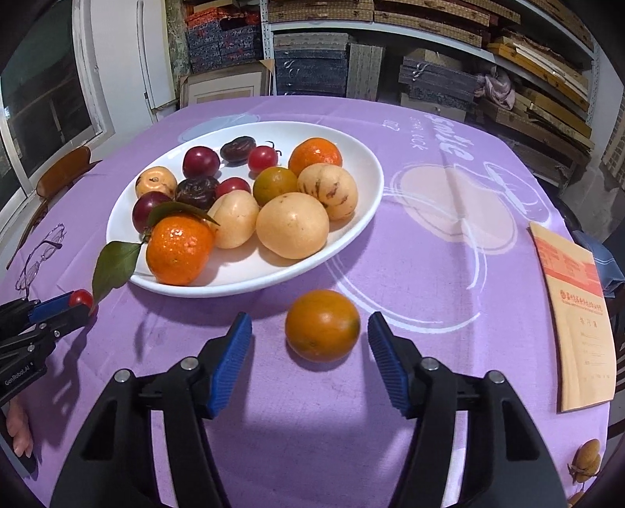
The distance from the camera to the white plate @ x=363, y=219 minus the distance to the loose orange @ x=322, y=324 comes out to 43 millimetres.
From where the picture was taken, the leafy mandarin @ x=180, y=250 is about 119 millimetres away.
The depth at the spot at pixel x=118, y=265 is 102 millimetres.
Of the spot at pixel x=294, y=103 and the spot at pixel x=337, y=85, the one nearer the lens is the spot at pixel x=294, y=103.
The spot at pixel x=212, y=429 has a depth from the camera of 99 millimetres.
